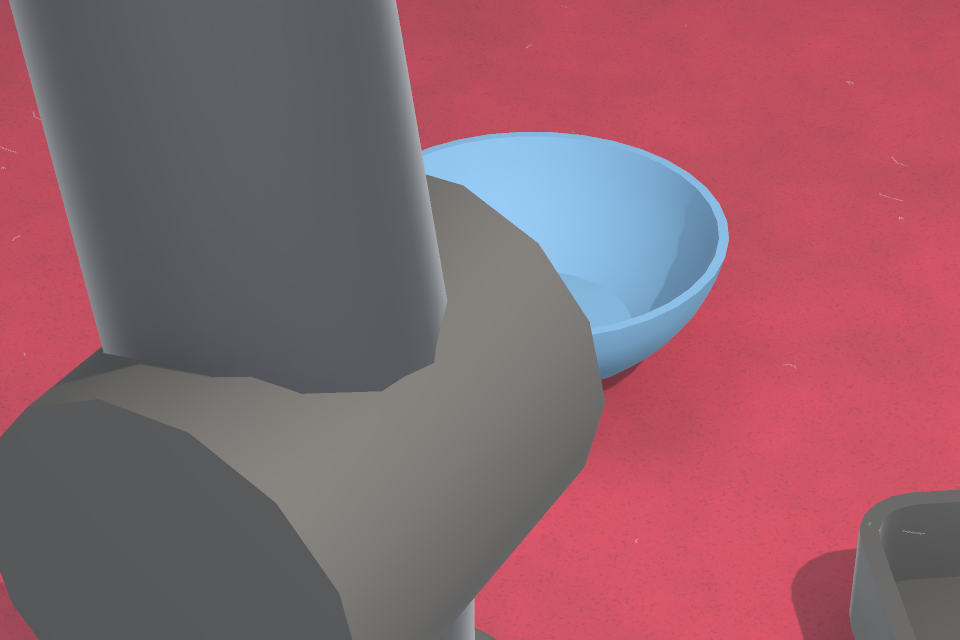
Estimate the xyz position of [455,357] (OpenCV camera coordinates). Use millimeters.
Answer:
(-5, 7, 399)

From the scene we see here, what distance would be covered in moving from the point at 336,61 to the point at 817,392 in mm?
317

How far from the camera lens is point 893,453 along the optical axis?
614 mm

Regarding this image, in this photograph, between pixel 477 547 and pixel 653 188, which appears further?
pixel 653 188

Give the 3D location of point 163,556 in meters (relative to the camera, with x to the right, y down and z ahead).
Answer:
(-0.057, 0.043, 0.382)

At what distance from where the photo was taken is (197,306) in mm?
367

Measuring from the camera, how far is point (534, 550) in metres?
0.580

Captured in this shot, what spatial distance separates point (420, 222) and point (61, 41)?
0.075 m

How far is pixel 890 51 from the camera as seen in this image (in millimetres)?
821

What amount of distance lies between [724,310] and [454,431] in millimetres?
295

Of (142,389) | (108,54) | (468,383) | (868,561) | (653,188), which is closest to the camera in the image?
(108,54)

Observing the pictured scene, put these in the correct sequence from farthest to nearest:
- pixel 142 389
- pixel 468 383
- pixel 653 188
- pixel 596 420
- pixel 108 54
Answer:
pixel 653 188, pixel 596 420, pixel 468 383, pixel 142 389, pixel 108 54

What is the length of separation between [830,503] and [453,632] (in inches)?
7.82

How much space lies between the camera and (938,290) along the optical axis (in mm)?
683

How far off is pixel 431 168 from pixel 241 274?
12.61 inches

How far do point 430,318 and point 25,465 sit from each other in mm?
79

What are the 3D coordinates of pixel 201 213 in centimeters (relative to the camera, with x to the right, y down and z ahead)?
(-4.7, -1.8, 35.8)

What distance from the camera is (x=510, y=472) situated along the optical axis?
1.337 feet

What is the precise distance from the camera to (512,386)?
407mm

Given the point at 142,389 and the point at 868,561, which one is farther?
the point at 868,561

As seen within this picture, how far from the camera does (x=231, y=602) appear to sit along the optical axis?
379 mm

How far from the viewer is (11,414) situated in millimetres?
633

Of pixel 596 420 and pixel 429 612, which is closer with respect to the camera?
pixel 429 612
